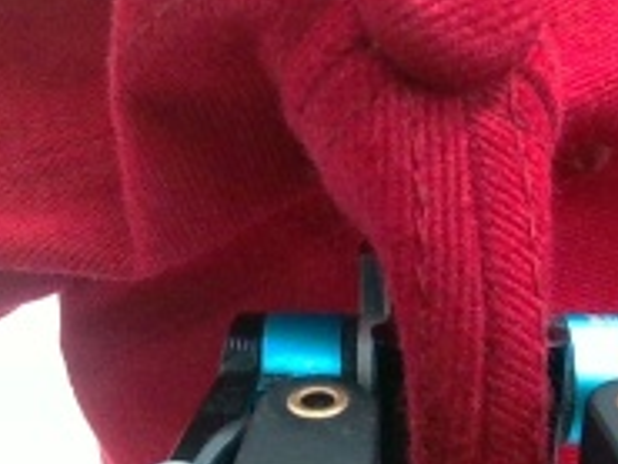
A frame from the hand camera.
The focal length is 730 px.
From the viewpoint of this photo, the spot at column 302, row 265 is 11.9 centimetres away.
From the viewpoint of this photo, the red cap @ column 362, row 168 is 7.7 centimetres away.
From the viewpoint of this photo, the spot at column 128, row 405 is 13.7 centimetres away.
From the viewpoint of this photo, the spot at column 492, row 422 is 7.5 centimetres away.
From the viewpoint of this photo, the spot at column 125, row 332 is 13.4 centimetres away.
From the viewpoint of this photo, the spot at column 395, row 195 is 7.6 centimetres away.
